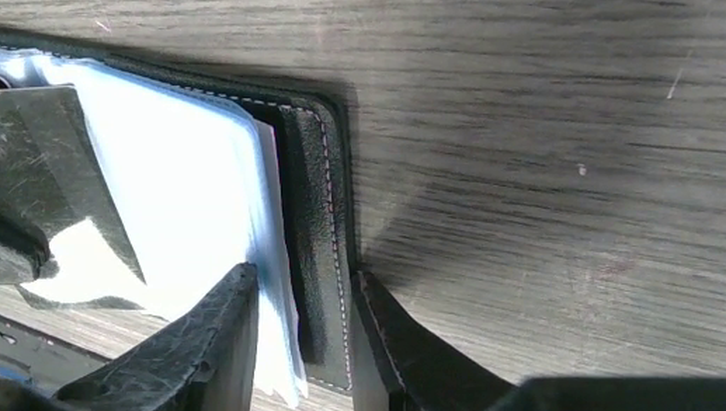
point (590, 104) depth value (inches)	3.9
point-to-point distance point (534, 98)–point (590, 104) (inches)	0.3
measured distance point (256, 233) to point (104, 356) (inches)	6.7
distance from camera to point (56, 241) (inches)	7.2
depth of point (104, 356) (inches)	10.6
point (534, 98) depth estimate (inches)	4.0
